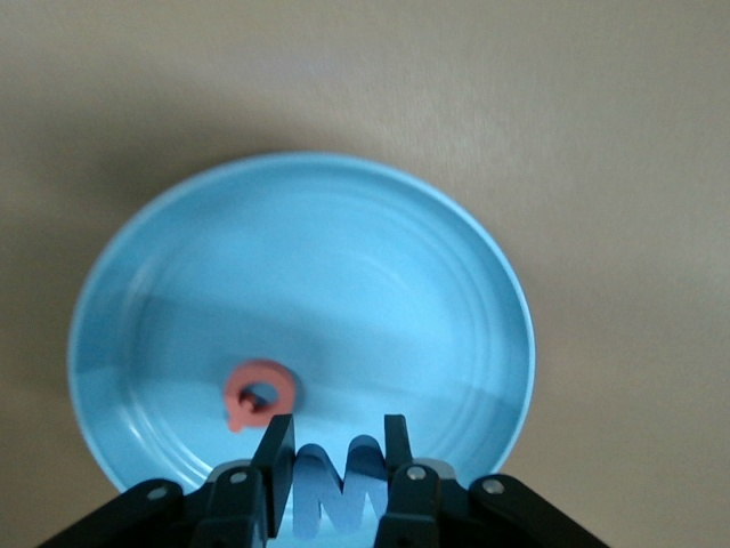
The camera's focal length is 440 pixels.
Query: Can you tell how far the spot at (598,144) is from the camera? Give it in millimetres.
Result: 197 millimetres
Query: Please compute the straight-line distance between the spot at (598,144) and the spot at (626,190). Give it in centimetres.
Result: 2.7 centimetres
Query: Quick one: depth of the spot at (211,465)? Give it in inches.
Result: 8.5 inches
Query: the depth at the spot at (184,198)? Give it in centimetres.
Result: 16.3 centimetres
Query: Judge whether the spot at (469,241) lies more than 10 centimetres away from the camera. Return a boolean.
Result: true
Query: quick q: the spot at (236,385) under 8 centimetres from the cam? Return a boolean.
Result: false
